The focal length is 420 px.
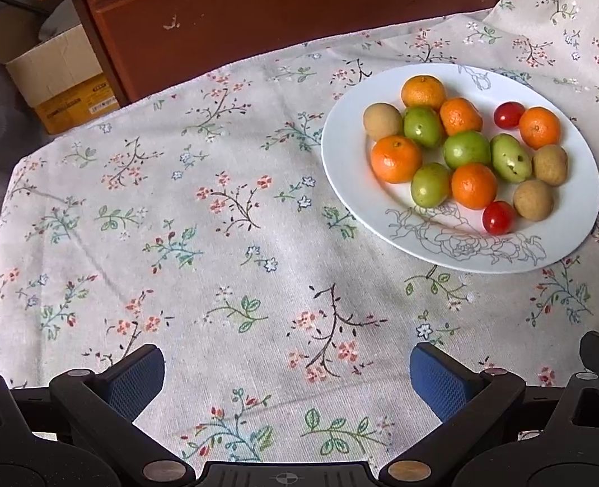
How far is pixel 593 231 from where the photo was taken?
0.758 ft

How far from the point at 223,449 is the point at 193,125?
0.253 metres

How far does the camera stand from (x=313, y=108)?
0.326 metres

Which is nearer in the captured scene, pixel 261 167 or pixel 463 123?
pixel 463 123

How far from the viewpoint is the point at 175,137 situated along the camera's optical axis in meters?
0.326

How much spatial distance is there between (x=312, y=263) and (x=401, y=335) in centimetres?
6.6

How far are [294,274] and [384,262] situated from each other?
2.10 inches

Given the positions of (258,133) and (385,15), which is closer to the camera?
(258,133)

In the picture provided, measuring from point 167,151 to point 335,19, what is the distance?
0.655 ft

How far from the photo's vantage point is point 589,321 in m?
0.201

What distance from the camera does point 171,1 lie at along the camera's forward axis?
294 millimetres

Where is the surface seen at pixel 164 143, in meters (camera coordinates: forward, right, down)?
(0.325, -0.111, -0.082)

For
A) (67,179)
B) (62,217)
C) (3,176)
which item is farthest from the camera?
(3,176)

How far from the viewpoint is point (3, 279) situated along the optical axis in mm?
261

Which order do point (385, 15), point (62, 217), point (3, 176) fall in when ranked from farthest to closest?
point (3, 176) → point (385, 15) → point (62, 217)

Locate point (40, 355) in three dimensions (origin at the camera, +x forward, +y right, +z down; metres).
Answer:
(0.226, -0.168, 0.072)

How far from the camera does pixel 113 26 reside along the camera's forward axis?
0.961 feet

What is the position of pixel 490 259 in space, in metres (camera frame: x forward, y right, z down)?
(0.219, 0.108, 0.009)

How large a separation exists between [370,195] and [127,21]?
0.248 meters

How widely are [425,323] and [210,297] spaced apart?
0.124 meters

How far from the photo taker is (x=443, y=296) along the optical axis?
22.6cm

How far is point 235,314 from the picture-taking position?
234 mm

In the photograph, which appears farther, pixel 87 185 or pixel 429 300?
pixel 87 185
